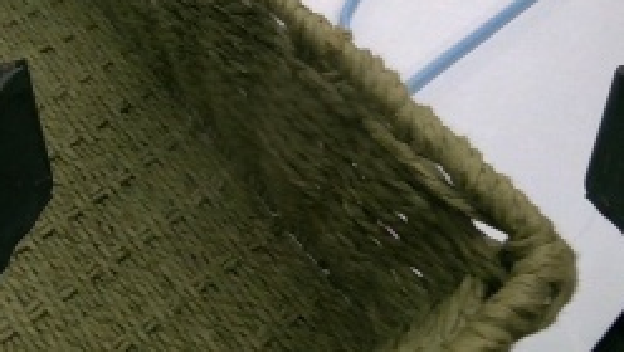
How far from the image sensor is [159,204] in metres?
0.207

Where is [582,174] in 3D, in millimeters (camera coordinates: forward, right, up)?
(239, 115, 1)

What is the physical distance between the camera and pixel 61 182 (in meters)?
0.206

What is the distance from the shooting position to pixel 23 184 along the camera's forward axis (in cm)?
7.9

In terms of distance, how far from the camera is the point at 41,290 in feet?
0.616

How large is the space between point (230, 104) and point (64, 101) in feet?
0.312

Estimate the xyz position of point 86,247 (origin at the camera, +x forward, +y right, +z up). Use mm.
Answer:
(197, -82, -26)

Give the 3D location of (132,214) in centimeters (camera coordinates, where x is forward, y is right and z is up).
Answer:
(20.4, -6.8, -1.4)

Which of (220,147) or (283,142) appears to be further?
(220,147)

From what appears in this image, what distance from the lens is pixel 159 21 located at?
17.4cm

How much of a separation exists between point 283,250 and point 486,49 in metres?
0.144

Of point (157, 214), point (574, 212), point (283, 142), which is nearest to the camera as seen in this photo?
point (283, 142)

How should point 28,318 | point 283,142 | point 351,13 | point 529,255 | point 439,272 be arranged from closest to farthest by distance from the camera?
point 529,255
point 439,272
point 283,142
point 28,318
point 351,13

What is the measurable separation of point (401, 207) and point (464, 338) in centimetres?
3.8

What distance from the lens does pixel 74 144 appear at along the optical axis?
214 mm

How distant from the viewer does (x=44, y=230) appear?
19.7 centimetres

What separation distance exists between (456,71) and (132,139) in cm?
15.0

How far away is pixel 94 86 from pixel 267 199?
91mm

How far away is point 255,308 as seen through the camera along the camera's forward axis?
0.639ft

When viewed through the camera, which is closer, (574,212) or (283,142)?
(283,142)

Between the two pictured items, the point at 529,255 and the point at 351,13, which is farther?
the point at 351,13

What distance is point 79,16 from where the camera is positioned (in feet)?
0.799

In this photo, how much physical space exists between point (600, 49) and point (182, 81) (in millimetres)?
208
